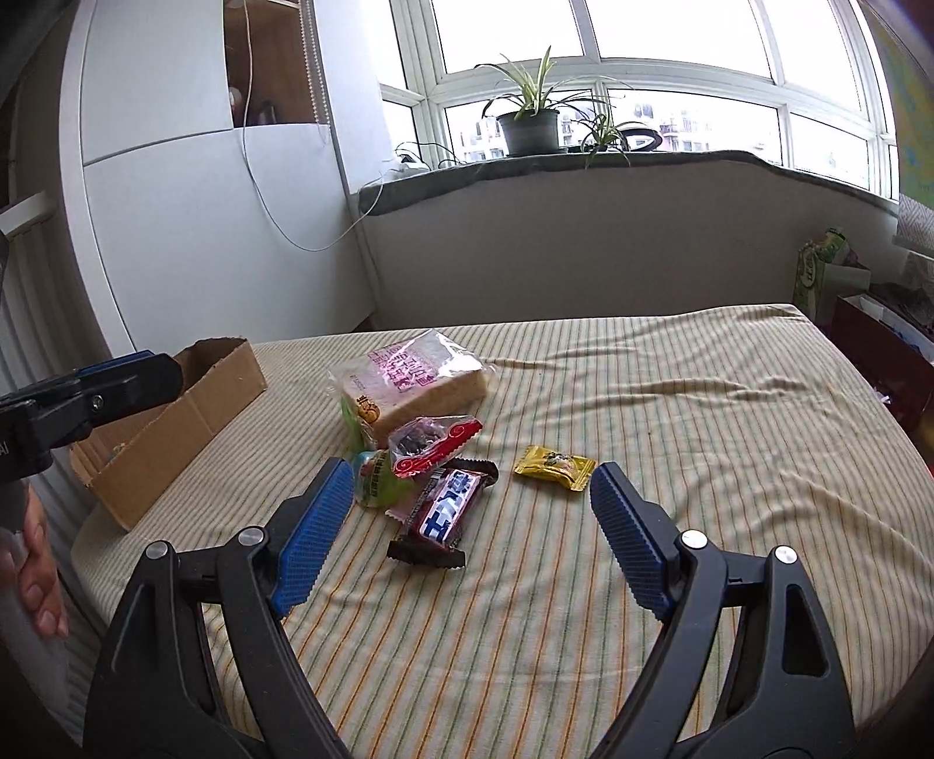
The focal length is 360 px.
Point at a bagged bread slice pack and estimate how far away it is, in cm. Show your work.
Pixel: (426, 375)
Edges: (343, 413), (479, 360)
Size in the image = √((479 - 343)² + (413 - 360)²) = 146 px
Actual size ≈ 11.3 cm
Distance = focal length · actual size / size in the image = 360 · 11.3 / 146 = 27.9 cm
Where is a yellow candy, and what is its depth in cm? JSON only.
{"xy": [540, 462], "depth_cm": 21.2}
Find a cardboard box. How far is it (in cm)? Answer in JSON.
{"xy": [222, 380], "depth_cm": 31.3}
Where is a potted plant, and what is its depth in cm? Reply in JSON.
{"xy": [530, 130], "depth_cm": 66.3}
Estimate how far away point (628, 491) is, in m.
0.09
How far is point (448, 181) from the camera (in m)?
0.71
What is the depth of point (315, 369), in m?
0.39
